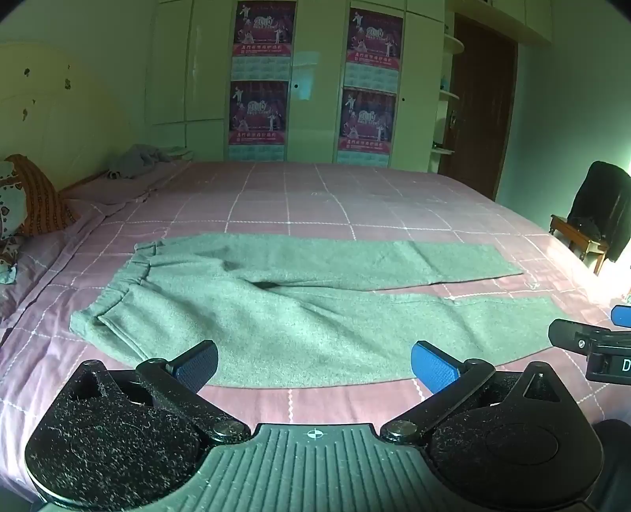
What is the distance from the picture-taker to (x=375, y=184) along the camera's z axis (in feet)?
3.720

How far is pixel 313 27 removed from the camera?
1.479 meters

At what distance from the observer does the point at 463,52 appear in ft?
6.534

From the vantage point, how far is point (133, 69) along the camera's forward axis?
3.943 ft

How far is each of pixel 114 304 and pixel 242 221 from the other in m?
0.404

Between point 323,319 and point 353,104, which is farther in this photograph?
point 353,104

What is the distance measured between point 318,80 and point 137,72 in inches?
47.83

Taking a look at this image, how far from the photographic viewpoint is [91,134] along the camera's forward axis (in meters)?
0.968

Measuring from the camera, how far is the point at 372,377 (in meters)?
0.336

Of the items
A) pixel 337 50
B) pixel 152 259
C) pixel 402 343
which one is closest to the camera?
pixel 402 343

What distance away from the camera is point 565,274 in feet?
2.039

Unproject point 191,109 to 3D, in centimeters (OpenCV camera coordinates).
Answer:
(-85.4, -111.6, 166.5)

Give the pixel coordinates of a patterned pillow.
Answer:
(35,197)

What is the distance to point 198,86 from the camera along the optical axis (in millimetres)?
1587

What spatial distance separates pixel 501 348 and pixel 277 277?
1.254 feet

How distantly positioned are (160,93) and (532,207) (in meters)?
3.467

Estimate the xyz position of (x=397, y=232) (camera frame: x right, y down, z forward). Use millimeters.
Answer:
(207, -102, 728)

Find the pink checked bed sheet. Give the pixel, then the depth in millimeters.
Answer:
[299,205], 839 millimeters

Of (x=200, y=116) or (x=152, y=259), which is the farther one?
(x=200, y=116)
